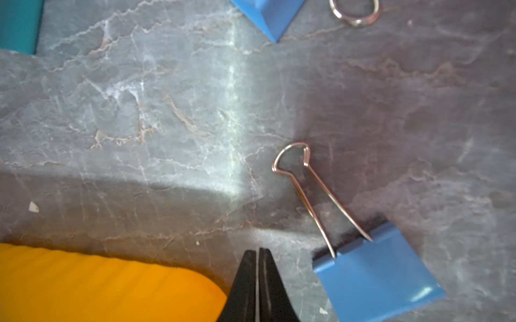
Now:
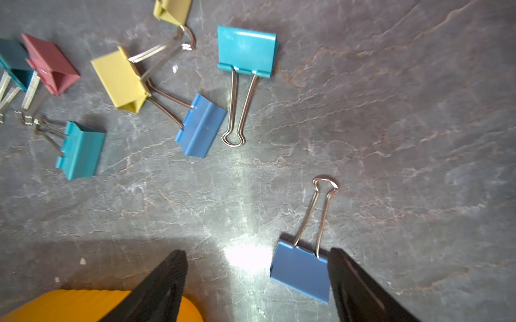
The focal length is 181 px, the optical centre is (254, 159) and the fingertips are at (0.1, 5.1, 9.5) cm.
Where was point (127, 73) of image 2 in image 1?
out of view
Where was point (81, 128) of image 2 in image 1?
out of view
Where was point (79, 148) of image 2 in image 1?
out of view
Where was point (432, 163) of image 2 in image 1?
out of view
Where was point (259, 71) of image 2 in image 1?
out of view
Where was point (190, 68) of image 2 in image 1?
out of view
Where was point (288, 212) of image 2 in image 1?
[422, 177]
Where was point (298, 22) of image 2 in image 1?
out of view
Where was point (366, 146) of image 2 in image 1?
out of view
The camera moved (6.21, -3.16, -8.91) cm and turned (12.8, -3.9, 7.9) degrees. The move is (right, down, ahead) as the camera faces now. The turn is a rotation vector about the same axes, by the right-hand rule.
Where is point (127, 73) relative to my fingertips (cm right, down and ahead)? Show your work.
In image 1: out of view, so can't triangulate
Depth by eye ≈ 17.8 cm
Right of the camera ≈ -12.5 cm
Down from the camera ≈ -7.9 cm
From the fingertips = (right, down, depth) − fingertips = (-12.5, -7.9, 17.8) − (0.1, 5.1, 9.5) = (-12.6, -13.0, 8.3) cm
Would the fingertips close on that exact spot? no
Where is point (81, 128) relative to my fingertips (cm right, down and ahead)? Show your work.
In image 1: out of view, so can't triangulate
Depth by eye ≈ 19.1 cm
Right of the camera ≈ -18.3 cm
Down from the camera ≈ -3.0 cm
From the fingertips = (right, down, depth) − fingertips = (-18.3, -3.0, 19.1) − (0.1, 5.1, 9.5) = (-18.4, -8.1, 9.6) cm
Would the fingertips close on that exact spot? no
